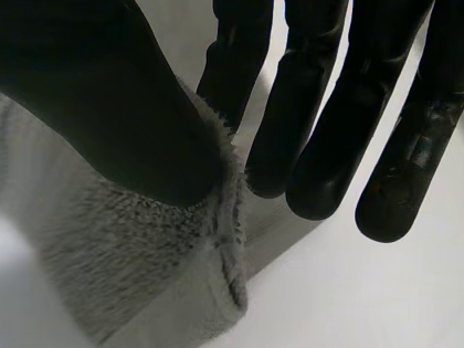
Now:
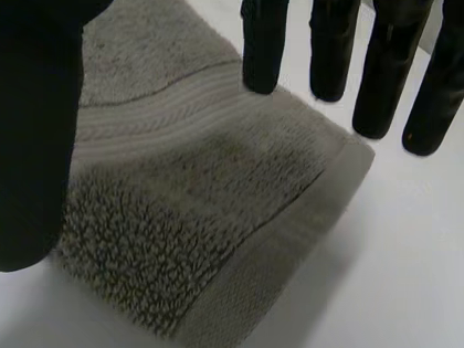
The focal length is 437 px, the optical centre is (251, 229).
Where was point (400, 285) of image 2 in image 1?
[298, 324]
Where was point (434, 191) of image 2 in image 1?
[369, 258]
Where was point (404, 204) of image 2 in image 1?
[337, 264]
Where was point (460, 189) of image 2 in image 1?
[394, 260]
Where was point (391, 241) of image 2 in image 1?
[309, 291]
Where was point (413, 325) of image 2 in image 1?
out of view
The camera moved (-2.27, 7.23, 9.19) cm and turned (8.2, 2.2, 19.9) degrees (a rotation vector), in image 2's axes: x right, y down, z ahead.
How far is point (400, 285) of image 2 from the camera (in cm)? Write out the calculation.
Match in image 1: (298, 324)
Lens distortion: small
Without the rotation = (298, 324) rotated by (-8.2, -2.2, -19.9) degrees = (324, 370)
Shift in y = 370 − 285 = 85 px
Pixels from centre = 370 − 229 = 141 px
Depth = (focal length × move down − pixels from centre × move ahead) ÷ shift = (437 × 7.23 − 141 × 9.19) ÷ 85 = (3159.51 − 1295.79) ÷ 85 = 1863.72 ÷ 85 = 21.9 cm
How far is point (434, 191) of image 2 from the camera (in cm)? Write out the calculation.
Match in image 1: (369, 258)
Lens distortion: small
Without the rotation = (369, 258) rotated by (-8.2, -2.2, -19.9) degrees = (366, 280)
Shift in y = 280 − 191 = 89 px
Pixels from centre = 280 − 229 = 51 px
Depth = (focal length × move down − pixels from centre × move ahead) ÷ shift = (437 × 7.23 − 51 × 9.19) ÷ 89 = (3159.51 − 468.69) ÷ 89 = 2690.82 ÷ 89 = 30.2 cm
